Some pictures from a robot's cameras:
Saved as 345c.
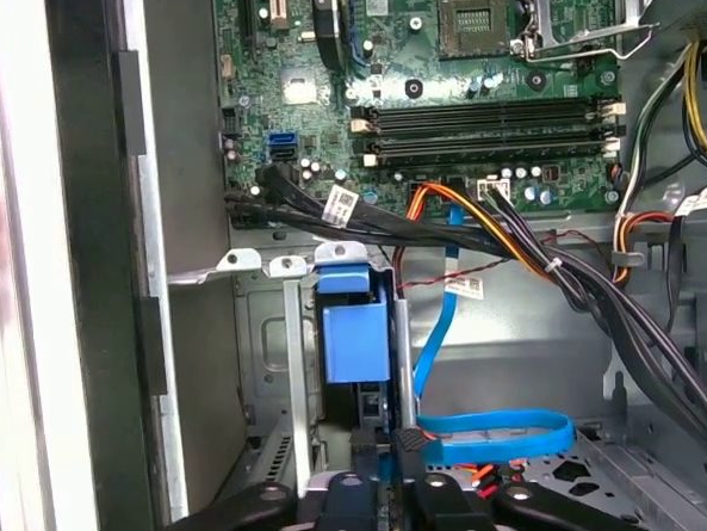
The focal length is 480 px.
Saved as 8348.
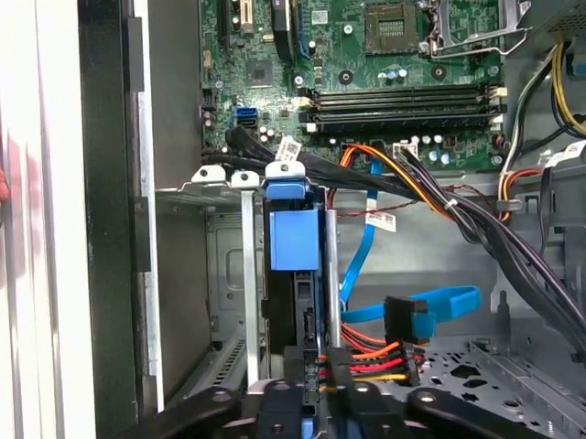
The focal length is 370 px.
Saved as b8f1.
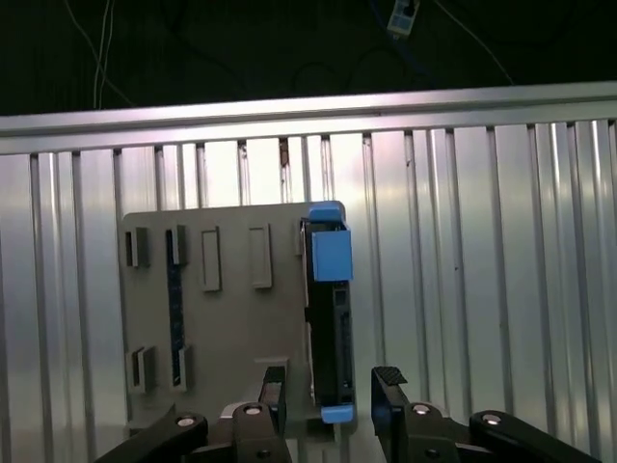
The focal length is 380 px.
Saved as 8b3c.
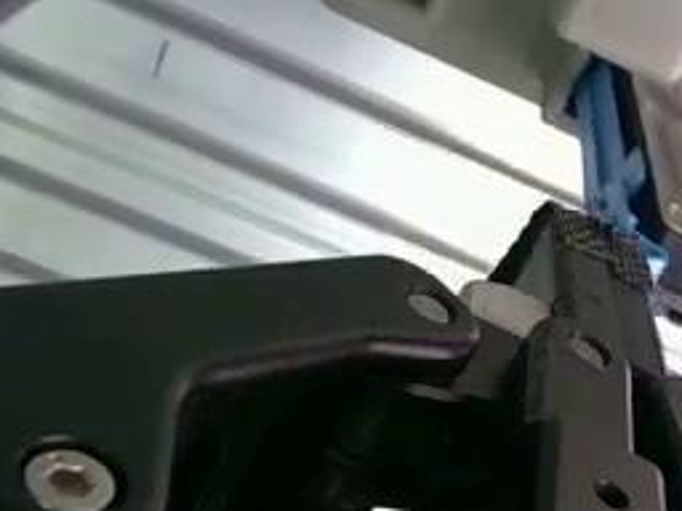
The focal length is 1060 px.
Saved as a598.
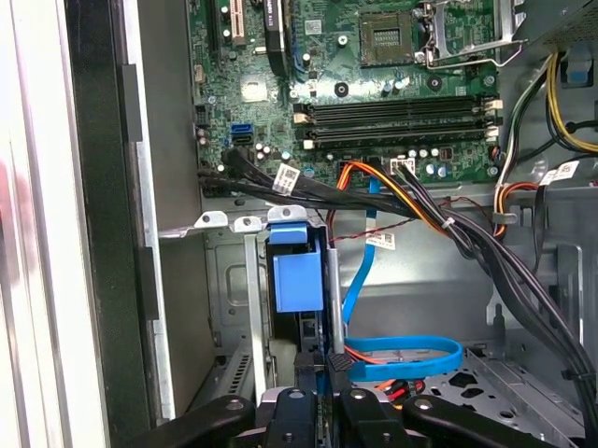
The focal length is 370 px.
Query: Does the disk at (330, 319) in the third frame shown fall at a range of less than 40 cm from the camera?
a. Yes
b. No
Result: a.
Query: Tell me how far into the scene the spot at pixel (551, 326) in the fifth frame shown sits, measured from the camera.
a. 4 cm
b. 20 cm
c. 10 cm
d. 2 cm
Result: b.
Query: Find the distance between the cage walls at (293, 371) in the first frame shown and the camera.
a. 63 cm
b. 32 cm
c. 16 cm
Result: c.
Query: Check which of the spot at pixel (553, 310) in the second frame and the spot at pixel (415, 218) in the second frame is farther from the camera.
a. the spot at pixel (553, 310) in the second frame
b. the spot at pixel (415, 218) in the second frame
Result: b.
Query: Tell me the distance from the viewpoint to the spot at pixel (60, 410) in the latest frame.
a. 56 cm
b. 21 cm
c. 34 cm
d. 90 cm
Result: c.
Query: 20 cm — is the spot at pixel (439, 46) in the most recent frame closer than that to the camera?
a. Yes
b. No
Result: b.
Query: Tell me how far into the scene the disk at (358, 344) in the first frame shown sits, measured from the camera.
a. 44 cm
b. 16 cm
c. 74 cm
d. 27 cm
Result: b.
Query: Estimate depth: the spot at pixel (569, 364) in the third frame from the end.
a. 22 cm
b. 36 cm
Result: b.
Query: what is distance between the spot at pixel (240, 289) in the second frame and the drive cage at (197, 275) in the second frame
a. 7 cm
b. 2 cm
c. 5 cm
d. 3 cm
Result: c.
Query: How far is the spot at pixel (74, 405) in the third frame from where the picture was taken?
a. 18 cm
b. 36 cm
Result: b.
